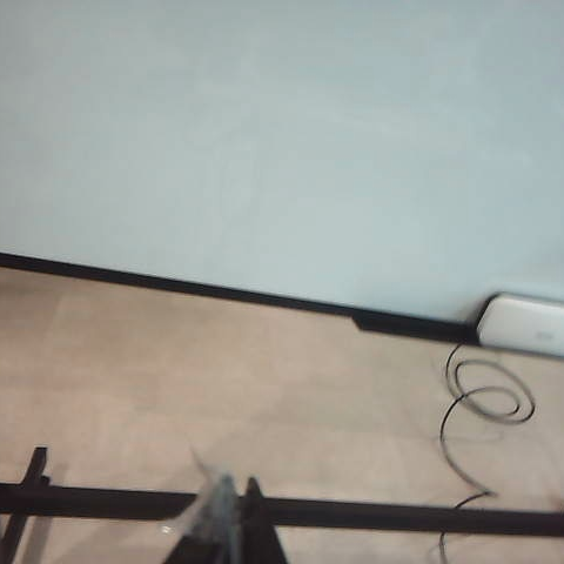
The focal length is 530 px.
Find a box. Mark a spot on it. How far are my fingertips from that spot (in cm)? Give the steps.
Where the fingertips would meet: at (236, 497), depth ~ 9.5 cm
Box: at (537, 327), depth ~ 58.0 cm
Forward = object depth - fingertip depth = 58.0 - 9.5 = 48.5 cm
Right of the fingertips ~ 27.9 cm
Down from the fingertips ~ 1.0 cm
Distance = sqrt(forward**2 + right**2 + down**2) = sqrt(48.5**2 + 27.9**2 + 1.0**2) = 56.0 cm
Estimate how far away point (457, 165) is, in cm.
50.0
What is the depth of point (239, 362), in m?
1.50
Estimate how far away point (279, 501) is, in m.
0.76
